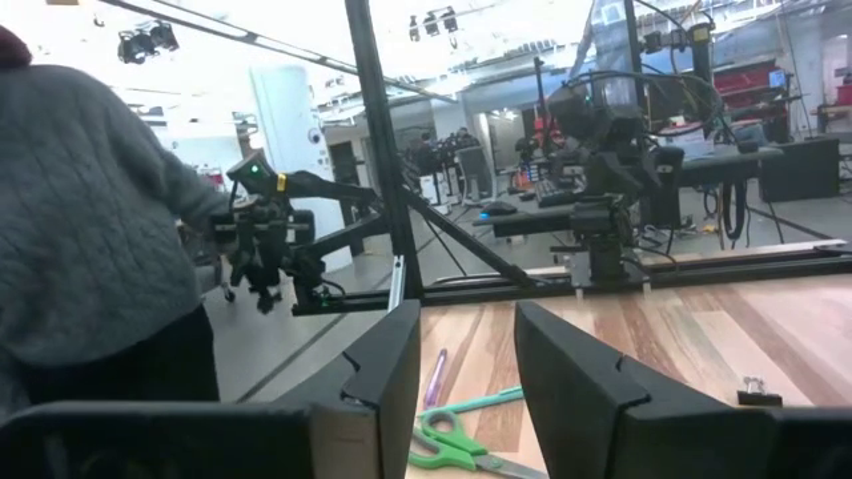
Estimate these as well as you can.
How far must the end effector move forward until its tips are level with the green-handled scissors @ <459, 453>? A rough figure will do. Tell me briefly.
Approximately 22 cm.
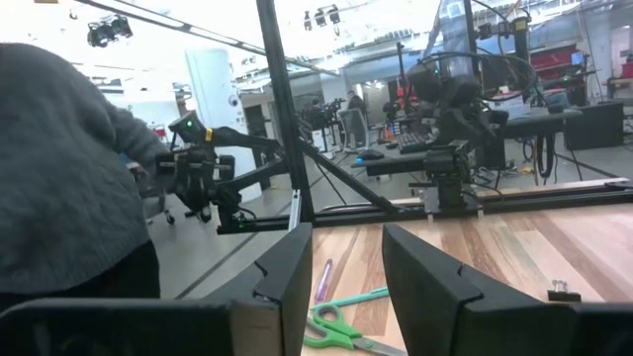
How far must the end effector move forward until its tips are level with the green-handled scissors @ <339, 335>? A rough figure will do. Tell me briefly.
Approximately 22 cm.
